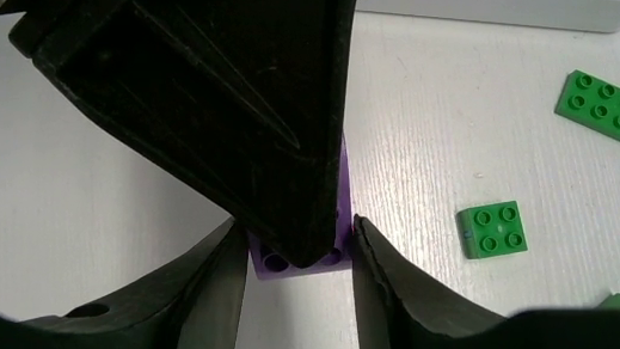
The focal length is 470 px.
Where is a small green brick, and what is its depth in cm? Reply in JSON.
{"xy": [594, 103], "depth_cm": 31.2}
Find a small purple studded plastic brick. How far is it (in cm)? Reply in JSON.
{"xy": [269, 264], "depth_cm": 14.6}
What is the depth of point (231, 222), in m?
0.136
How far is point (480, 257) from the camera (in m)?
0.284
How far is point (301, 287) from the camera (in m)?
0.297
